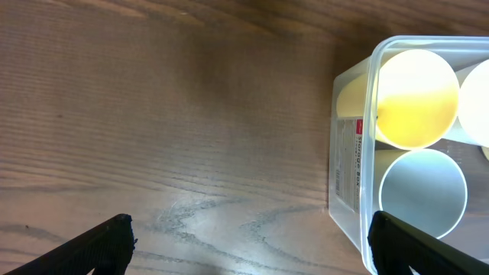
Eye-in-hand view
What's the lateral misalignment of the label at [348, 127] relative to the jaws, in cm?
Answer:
Laterally, the label at [348, 127] lies away from the gripper tips by 9.3 cm to the right.
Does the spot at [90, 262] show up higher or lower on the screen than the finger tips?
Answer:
The spot at [90, 262] is lower in the shot.
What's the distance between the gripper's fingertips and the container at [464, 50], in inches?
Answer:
Straight-line range from the fingertips to the container at [464, 50]: 8.8 in.
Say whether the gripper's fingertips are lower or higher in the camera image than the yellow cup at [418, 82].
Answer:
In the camera image, the gripper's fingertips appear lower than the yellow cup at [418, 82].
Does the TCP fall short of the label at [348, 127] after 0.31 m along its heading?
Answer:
no
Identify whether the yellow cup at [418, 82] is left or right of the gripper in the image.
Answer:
With the gripper as reference, the yellow cup at [418, 82] sits to the right.
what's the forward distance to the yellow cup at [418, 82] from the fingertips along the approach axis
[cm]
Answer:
Looking down the gripper's axis, the fingertips are behind the yellow cup at [418, 82] by 14.4 cm.
